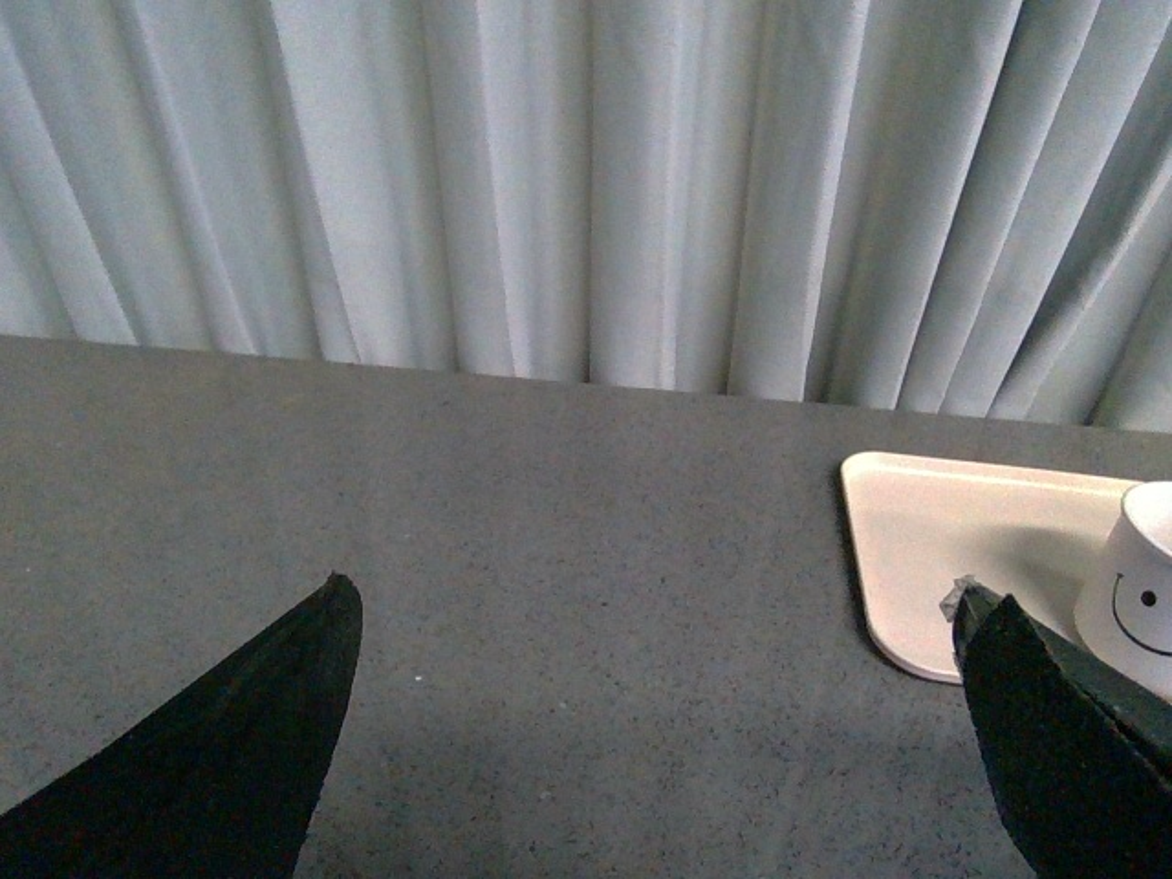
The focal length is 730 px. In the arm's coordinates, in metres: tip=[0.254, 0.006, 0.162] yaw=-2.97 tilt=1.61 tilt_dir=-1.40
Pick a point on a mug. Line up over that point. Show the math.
Mug: at (1125, 599)
Where the gripper would land: below the picture
Error right in the picture ≈ 0.283 m
Error up in the picture ≈ 0.223 m
Picture right, in the arm's axes = (cos(yaw), sin(yaw)) = (cos(-2.97), sin(-2.97)) = (-0.985, -0.171)
Picture up, in the arm's axes = (-sin(yaw), cos(yaw)) = (0.171, -0.985)
Move = error right × picture right + error up × picture up = 0.283 × (-0.985, -0.171) + 0.223 × (0.171, -0.985) = (-0.241, -0.268) m
Goal = tip + move = (0.254, 0.006) + (-0.241, -0.268) = (0.013, -0.262) m
Length of the move = √((-0.241)² + (-0.268)²) = 0.360 m
Lined up to begin with (within 0.02 m)? 0.360 ≥ 0.02, so no
